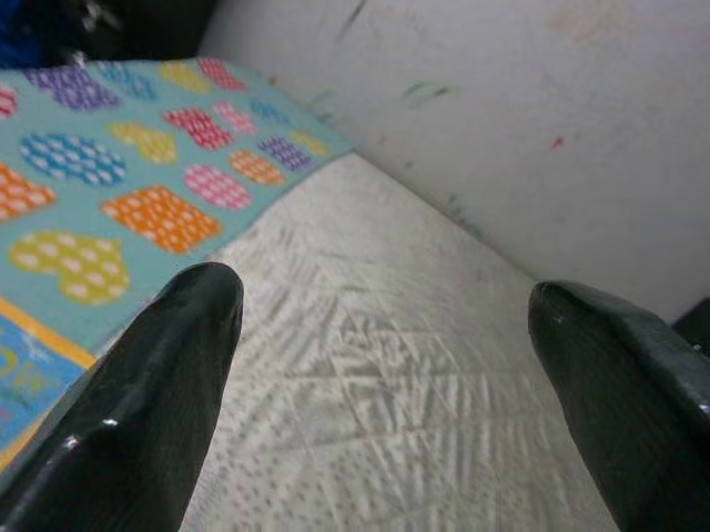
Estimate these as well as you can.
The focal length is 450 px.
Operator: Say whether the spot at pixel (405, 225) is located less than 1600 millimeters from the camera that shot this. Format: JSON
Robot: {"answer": true}
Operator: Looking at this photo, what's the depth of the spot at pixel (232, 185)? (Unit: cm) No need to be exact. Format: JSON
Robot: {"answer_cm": 85}
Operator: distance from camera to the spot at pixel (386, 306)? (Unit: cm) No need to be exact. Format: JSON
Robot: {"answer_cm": 83}
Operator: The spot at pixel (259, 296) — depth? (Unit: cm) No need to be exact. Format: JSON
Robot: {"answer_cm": 66}
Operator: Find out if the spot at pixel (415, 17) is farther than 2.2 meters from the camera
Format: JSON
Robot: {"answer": false}
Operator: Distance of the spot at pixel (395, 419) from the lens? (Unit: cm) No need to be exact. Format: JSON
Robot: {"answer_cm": 62}
